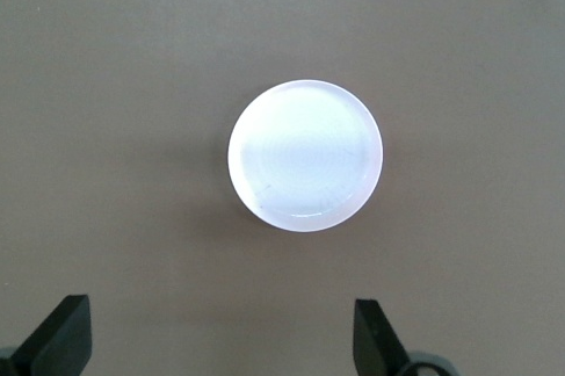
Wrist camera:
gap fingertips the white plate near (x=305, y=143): 399 millimeters.
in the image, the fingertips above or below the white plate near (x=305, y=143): Below.
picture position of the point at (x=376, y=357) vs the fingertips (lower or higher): Lower.
